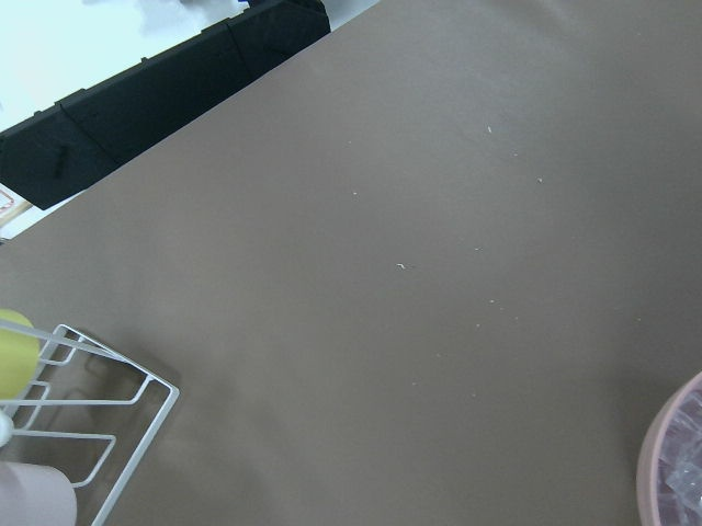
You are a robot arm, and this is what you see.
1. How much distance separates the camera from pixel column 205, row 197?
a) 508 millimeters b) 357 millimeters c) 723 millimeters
a
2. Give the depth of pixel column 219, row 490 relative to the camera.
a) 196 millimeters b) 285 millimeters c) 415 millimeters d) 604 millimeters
c
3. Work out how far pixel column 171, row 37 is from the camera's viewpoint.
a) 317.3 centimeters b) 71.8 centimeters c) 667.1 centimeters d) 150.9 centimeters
b
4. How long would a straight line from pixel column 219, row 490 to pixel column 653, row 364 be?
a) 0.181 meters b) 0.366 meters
b
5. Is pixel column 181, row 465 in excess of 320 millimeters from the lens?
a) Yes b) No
a
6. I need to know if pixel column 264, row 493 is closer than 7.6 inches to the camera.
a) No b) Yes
a
